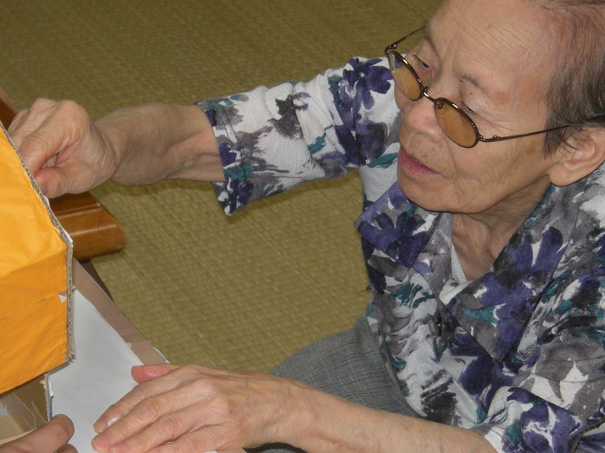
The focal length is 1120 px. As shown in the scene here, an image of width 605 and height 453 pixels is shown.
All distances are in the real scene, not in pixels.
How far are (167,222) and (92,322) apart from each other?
107cm

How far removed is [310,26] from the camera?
260 centimetres

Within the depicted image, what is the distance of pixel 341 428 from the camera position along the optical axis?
102cm

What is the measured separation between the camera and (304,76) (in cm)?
242

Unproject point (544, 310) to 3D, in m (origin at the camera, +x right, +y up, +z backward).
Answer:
(0.25, -0.09, -1.14)

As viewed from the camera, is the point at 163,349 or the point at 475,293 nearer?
the point at 475,293

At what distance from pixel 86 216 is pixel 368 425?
343mm

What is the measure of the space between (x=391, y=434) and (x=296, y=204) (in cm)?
115

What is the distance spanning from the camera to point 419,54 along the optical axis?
3.70ft

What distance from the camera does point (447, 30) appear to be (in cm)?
108

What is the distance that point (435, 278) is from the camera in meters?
1.30

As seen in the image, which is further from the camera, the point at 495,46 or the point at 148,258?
the point at 148,258

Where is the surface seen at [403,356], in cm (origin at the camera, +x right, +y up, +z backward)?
(12, -16, -137)

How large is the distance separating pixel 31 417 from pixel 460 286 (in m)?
0.57

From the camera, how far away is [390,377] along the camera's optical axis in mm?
1471

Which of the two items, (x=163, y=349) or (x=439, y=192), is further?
(x=163, y=349)

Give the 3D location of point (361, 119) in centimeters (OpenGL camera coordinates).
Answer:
(7, 13, -132)

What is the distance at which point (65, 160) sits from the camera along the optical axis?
1.10 m

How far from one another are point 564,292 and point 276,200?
110 cm

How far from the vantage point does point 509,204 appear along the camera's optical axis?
1200mm

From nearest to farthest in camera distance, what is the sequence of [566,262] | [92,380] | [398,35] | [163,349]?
[92,380] → [566,262] → [163,349] → [398,35]

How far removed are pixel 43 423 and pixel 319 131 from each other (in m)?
0.57

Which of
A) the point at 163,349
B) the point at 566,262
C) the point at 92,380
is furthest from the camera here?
the point at 163,349
